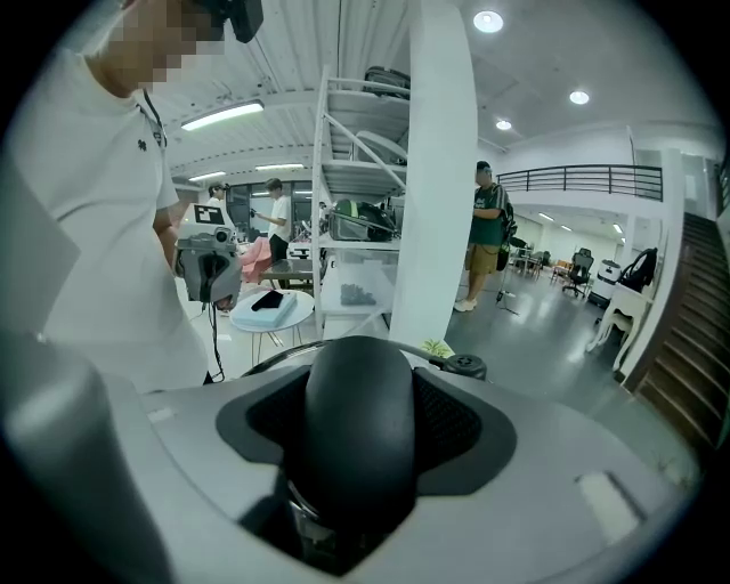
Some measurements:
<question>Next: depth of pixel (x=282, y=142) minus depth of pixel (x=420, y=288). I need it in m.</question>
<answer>2.1</answer>
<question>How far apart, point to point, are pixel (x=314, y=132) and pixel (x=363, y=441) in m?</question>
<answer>4.2</answer>
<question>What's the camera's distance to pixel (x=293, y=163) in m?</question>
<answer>3.7</answer>
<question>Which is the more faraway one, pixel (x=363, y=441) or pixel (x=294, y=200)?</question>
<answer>pixel (x=294, y=200)</answer>
